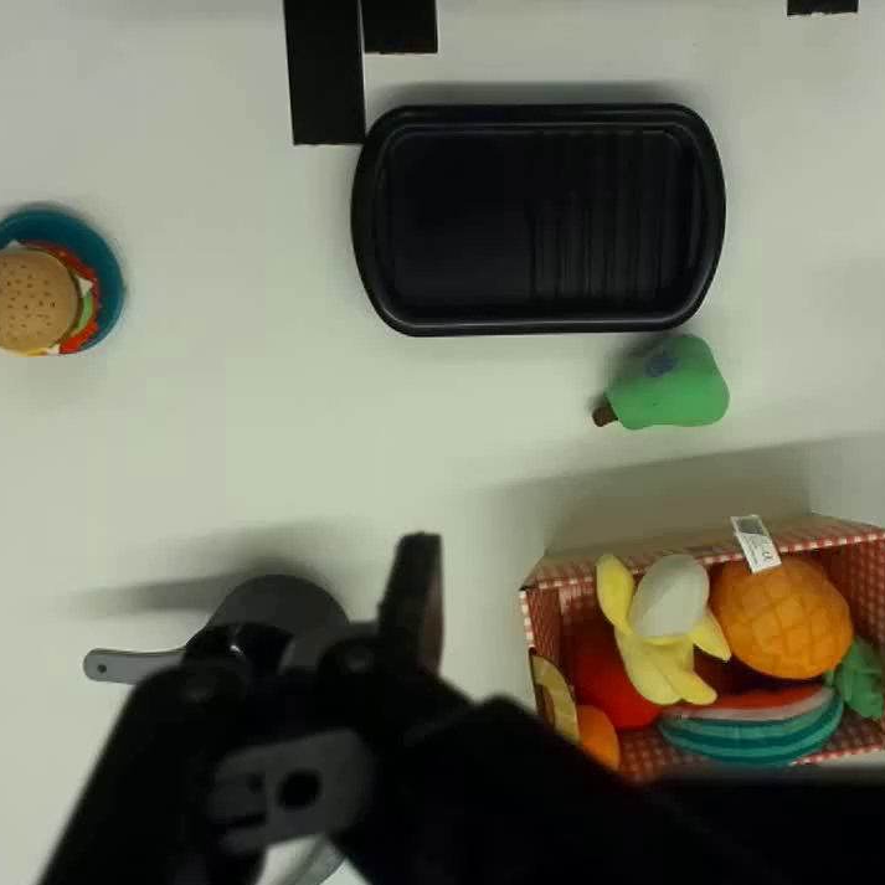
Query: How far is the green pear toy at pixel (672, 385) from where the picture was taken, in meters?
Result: 0.64 m
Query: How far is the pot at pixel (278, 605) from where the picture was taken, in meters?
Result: 0.66 m
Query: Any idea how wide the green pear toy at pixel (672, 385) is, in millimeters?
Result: 86 mm
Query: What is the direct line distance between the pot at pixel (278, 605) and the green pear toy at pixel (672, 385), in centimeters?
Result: 32 cm
